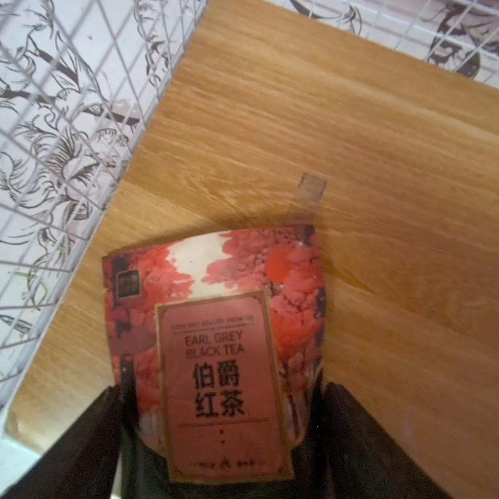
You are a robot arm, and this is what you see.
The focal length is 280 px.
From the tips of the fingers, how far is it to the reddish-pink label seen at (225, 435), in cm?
roughly 1.7 cm

